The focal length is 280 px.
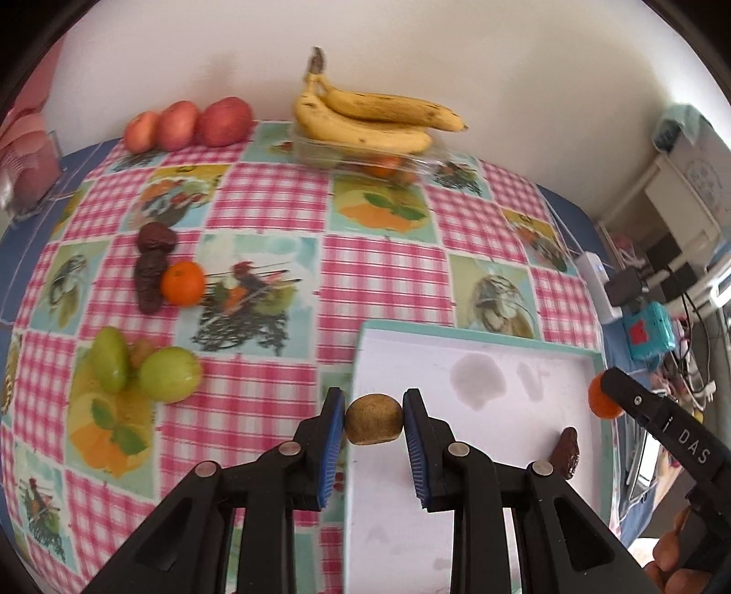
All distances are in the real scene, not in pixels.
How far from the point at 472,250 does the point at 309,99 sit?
248mm

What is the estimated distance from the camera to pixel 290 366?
0.205 meters

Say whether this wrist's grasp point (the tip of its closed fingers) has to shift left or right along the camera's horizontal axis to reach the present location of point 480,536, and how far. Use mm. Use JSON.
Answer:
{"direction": "right", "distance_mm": 24}

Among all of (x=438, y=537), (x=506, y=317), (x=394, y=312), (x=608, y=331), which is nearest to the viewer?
(x=438, y=537)

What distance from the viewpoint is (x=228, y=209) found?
0.247 m

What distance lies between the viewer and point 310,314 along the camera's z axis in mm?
227

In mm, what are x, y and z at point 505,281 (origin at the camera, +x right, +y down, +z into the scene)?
(152, -45, 288)

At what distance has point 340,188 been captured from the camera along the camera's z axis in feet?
0.960

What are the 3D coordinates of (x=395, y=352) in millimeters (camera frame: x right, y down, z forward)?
(21, 25, 225)

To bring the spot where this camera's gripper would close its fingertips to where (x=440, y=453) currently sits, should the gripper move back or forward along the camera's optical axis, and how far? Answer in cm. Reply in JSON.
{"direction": "back", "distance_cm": 5.3}

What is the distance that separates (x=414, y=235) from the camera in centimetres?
28.0

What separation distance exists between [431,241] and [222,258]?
20.8 centimetres

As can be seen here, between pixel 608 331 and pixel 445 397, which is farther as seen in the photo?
pixel 608 331

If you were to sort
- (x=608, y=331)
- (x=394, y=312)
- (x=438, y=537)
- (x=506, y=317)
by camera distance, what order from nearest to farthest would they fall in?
(x=438, y=537) < (x=394, y=312) < (x=506, y=317) < (x=608, y=331)

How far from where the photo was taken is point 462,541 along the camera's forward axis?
46 millimetres

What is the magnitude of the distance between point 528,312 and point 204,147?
48.1 centimetres

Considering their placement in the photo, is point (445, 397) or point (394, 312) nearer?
point (445, 397)

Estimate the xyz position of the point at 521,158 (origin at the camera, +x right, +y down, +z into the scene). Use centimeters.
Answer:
(28.4, -30.7, 40.7)

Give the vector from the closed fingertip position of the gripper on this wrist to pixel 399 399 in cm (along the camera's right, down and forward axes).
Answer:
(2.3, 2.5, 7.9)

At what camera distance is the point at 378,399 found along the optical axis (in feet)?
0.384

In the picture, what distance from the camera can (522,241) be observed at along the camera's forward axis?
328 mm

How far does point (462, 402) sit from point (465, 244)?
173 mm

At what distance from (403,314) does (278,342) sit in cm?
11.0

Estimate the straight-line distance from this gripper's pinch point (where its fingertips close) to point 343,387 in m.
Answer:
0.081

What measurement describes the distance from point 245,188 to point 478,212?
29.4 centimetres

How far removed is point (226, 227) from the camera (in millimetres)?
238

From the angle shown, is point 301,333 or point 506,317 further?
point 506,317
